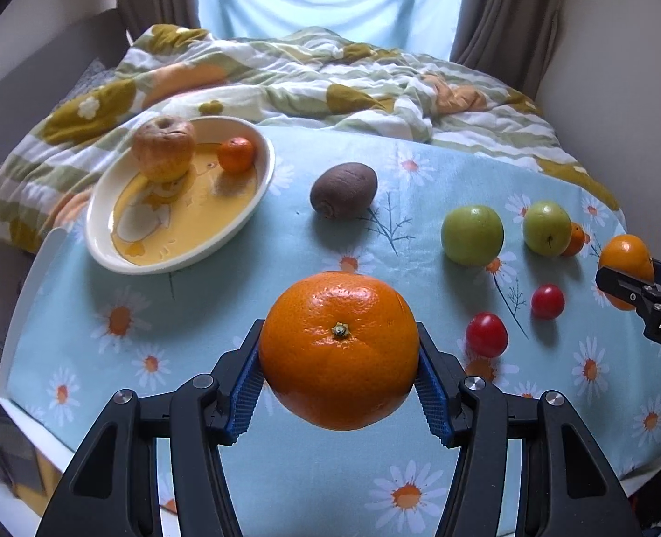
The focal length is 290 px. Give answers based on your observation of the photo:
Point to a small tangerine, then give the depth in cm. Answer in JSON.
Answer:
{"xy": [236, 153], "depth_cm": 23.7}

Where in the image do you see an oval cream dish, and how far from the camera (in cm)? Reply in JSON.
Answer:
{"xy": [123, 253], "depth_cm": 21.0}

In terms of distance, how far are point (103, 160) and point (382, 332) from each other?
78.9 centimetres

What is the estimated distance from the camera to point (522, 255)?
232mm

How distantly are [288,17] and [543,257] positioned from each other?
148.0 cm

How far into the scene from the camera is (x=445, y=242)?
0.211 m

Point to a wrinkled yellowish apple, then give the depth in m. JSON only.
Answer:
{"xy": [163, 148], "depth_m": 0.208}

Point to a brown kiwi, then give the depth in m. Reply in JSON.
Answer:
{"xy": [344, 190], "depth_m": 0.216}

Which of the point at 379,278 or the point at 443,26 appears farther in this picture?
the point at 443,26

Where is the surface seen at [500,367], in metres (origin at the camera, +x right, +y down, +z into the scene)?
(0.127, 0.077, 0.180)

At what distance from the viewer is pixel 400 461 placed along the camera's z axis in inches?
5.92

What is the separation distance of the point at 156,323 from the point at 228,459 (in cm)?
11.3

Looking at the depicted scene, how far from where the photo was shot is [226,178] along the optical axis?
0.255 m

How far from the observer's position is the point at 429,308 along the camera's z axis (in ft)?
0.672

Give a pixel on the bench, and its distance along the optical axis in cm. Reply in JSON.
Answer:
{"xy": [193, 341], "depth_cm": 18.6}

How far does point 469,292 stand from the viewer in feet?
0.695

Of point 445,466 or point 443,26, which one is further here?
point 443,26

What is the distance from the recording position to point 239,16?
0.975 m

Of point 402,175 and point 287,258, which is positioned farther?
point 402,175

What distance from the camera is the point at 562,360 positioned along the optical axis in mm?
179

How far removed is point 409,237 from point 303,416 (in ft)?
0.606

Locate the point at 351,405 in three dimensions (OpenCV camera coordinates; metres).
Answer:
(0.006, 0.040, 0.077)

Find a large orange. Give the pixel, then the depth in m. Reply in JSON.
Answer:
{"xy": [340, 351], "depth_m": 0.079}
